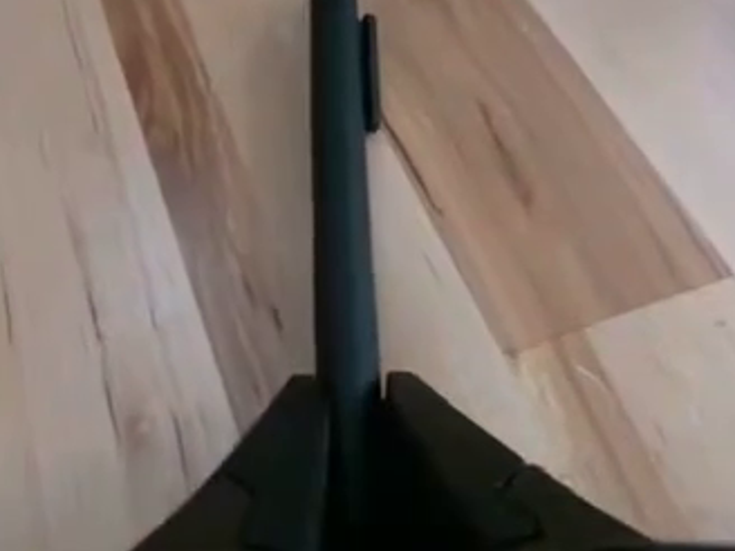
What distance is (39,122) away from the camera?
0.434 ft

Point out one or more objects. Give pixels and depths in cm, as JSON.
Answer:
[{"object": "black pen", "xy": [337, 171], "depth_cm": 11.7}]

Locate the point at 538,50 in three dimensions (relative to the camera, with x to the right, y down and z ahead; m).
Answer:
(0.033, -0.044, 0.149)

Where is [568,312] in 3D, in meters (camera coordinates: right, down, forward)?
(0.032, 0.006, 0.122)

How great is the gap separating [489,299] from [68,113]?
0.085 meters

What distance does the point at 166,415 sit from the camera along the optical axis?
0.108 metres

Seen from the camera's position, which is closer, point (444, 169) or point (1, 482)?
point (1, 482)

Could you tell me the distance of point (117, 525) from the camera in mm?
100

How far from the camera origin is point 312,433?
0.273 ft

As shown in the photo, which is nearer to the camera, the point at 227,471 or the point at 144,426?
the point at 227,471

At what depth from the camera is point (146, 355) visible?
0.112 meters

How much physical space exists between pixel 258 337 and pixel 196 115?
0.048 meters

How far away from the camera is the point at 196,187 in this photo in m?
0.128

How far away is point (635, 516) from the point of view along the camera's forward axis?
0.107 meters

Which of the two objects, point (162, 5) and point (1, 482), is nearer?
point (1, 482)

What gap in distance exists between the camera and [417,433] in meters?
0.085

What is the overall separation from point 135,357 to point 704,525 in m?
0.087

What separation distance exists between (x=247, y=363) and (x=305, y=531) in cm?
5.3
